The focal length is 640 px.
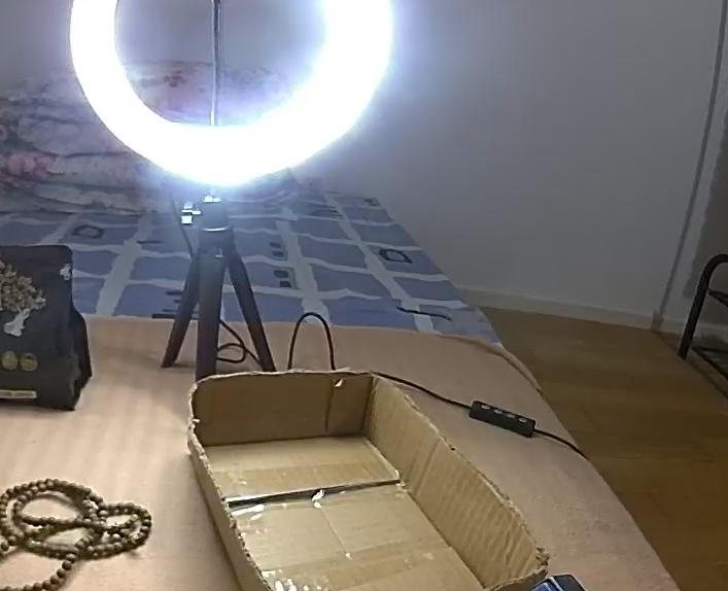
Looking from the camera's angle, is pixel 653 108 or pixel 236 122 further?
pixel 653 108

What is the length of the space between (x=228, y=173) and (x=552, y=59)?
1.59 m

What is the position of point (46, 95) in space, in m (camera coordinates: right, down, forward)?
(-0.621, -0.432, 1.135)

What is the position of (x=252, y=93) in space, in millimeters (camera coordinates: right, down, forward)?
(-88, -174, 515)

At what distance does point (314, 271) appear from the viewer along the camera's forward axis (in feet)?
3.51

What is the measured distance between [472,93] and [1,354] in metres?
1.60

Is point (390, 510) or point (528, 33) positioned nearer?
point (390, 510)

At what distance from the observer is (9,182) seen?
1.17 meters

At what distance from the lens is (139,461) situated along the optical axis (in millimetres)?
472

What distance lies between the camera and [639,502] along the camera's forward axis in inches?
44.66

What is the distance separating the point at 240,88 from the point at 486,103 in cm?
145.3

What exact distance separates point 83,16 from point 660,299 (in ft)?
7.10

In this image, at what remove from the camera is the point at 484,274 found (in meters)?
2.03

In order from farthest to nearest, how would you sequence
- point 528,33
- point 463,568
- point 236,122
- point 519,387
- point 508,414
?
point 528,33 > point 519,387 > point 508,414 > point 236,122 > point 463,568

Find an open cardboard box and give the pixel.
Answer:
(478,494)

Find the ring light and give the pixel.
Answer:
(230,31)

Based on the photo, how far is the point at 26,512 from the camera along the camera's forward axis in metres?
0.39

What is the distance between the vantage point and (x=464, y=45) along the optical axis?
1751 millimetres

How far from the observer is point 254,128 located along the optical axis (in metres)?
0.51
